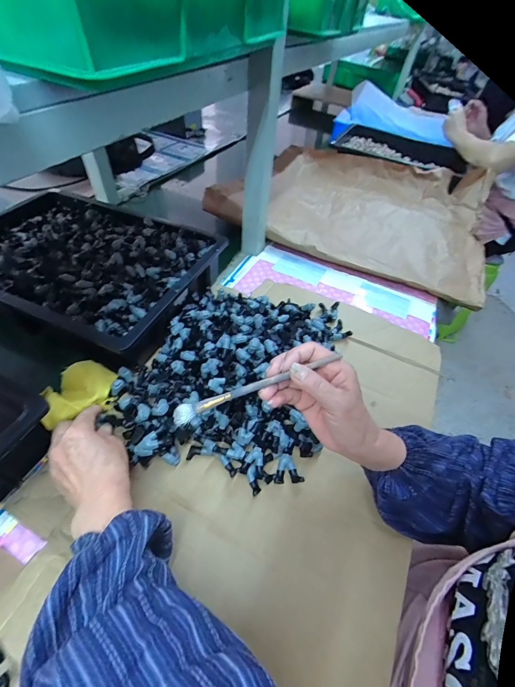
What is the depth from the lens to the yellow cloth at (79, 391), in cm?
42.3
